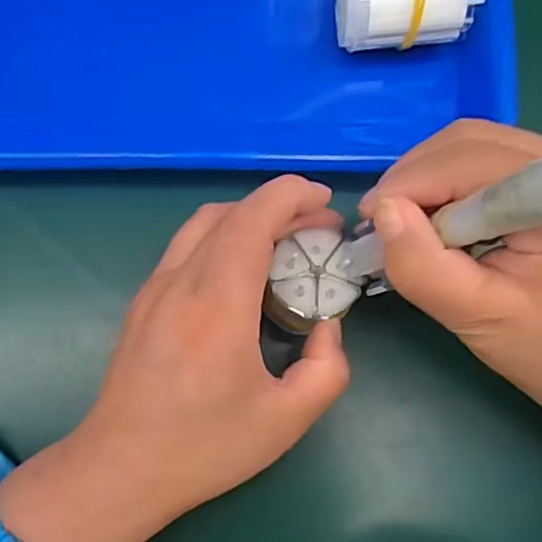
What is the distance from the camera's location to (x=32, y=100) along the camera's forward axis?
31.5cm

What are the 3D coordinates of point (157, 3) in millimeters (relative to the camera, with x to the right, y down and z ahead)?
(-64, -146, 338)

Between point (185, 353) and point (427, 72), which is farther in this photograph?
point (427, 72)

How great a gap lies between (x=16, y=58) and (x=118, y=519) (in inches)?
9.38

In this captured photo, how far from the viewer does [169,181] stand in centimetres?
33.7

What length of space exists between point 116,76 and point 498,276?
9.30 inches

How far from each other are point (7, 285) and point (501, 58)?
26.6 cm

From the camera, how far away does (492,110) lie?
11.83 inches

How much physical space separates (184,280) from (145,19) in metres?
0.191

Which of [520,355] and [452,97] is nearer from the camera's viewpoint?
[520,355]

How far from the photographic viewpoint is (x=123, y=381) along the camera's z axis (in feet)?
0.714

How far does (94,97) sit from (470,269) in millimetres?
230

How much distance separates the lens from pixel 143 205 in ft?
1.058

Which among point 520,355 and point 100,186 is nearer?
point 520,355

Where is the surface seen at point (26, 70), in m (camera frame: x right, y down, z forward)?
(-0.130, -0.104, 0.312)

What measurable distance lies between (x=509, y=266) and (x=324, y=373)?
0.076 m

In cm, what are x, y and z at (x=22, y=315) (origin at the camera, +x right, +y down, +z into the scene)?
(-12.6, 2.4, 28.8)

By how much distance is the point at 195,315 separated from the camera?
205mm

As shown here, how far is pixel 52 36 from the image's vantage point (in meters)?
0.318

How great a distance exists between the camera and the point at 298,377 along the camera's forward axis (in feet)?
0.742

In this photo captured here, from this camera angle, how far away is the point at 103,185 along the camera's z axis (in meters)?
0.328
